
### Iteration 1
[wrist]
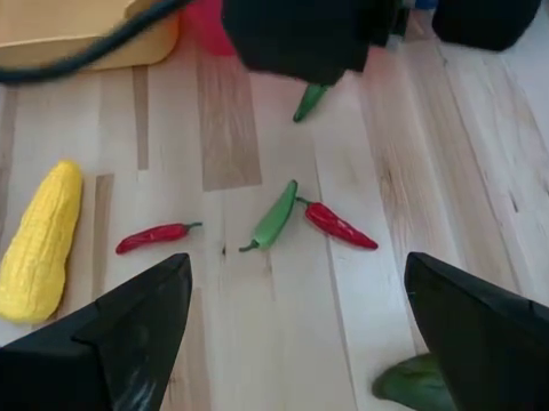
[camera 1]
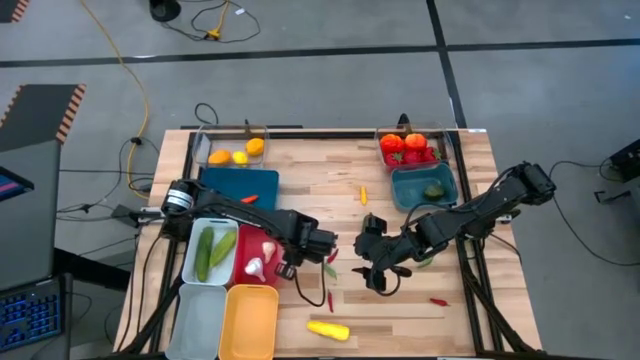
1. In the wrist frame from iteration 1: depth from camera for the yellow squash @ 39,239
24.7 cm.
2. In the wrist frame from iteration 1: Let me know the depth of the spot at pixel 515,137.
29.0 cm.

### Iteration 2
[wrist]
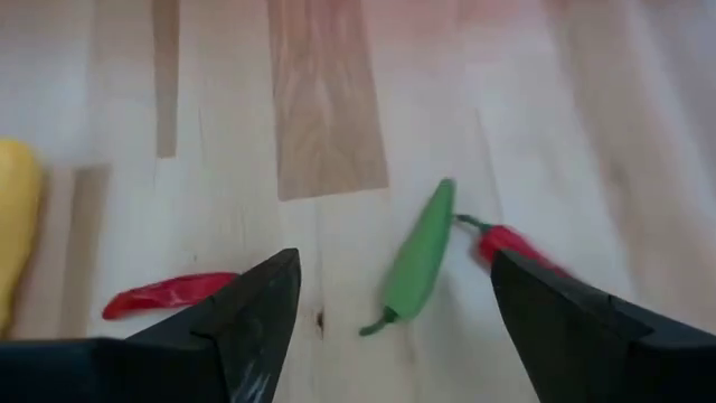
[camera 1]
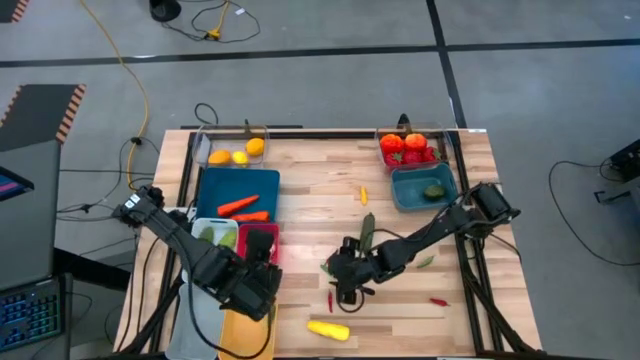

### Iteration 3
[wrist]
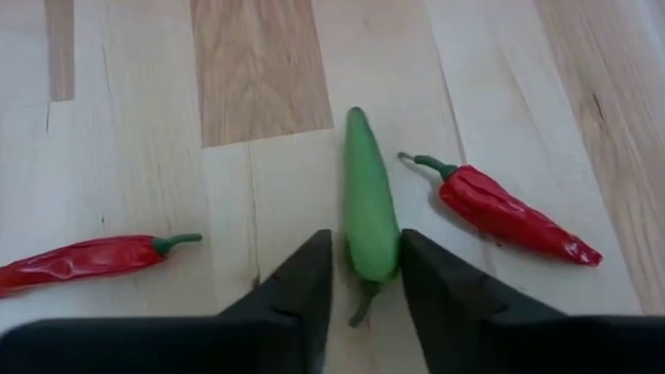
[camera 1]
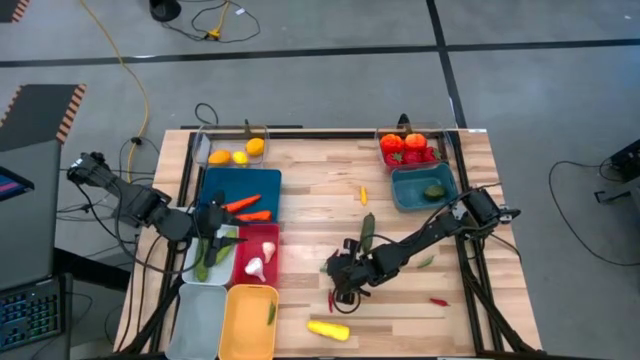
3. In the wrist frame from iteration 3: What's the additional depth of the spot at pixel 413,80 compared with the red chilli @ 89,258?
2.7 cm.
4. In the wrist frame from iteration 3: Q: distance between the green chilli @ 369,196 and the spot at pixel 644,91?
11.4 cm.
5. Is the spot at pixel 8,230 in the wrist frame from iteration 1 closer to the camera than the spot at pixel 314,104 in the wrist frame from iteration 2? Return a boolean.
False
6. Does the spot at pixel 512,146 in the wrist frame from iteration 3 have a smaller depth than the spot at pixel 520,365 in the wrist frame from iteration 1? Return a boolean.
False
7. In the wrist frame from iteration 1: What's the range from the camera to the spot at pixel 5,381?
4.0 cm.
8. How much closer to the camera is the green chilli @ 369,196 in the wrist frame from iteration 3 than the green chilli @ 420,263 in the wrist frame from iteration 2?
2.7 cm.
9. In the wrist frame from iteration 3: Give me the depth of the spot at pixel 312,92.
12.5 cm.
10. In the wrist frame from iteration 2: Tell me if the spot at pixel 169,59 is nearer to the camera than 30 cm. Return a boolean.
True
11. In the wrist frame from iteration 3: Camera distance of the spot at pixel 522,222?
10.5 cm.
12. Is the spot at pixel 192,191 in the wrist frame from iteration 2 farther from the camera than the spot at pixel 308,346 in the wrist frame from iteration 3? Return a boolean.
True
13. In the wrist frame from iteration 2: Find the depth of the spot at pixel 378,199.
15.0 cm.
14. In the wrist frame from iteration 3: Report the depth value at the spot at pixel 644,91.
12.7 cm.
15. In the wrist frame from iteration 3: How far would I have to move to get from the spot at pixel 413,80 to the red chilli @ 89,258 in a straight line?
12.0 cm.
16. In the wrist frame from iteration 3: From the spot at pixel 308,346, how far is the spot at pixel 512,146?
9.9 cm.
